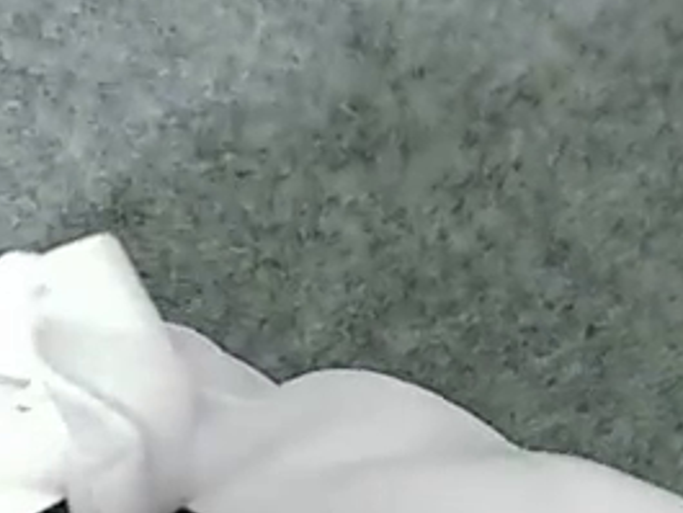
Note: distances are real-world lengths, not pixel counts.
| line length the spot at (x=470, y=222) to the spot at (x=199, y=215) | 48 mm |
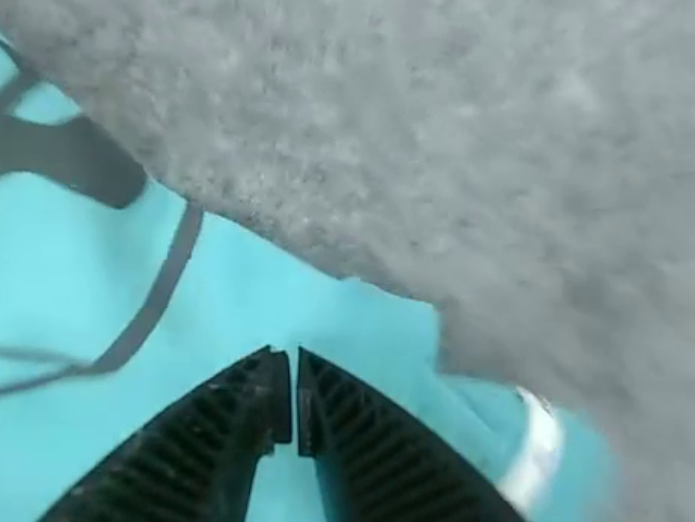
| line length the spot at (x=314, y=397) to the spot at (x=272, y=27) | 97 mm |
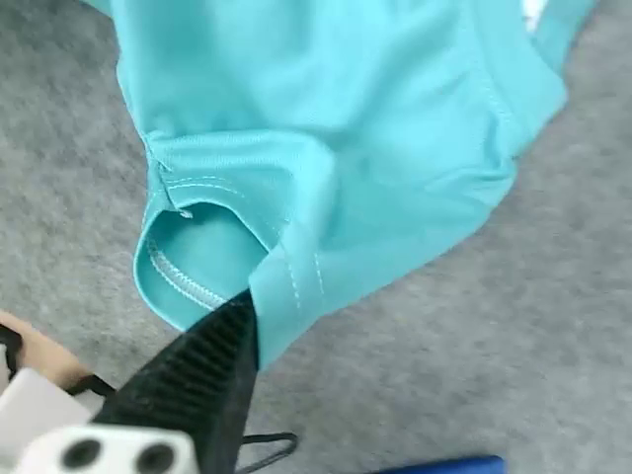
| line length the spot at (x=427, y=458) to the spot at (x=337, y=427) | 62 mm |
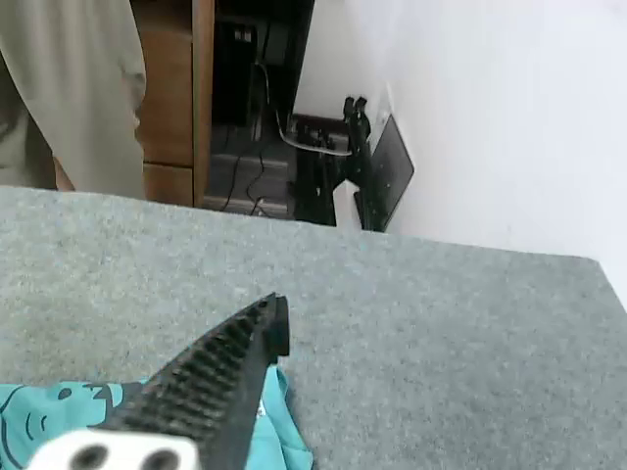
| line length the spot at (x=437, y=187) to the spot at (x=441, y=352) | 620 mm |
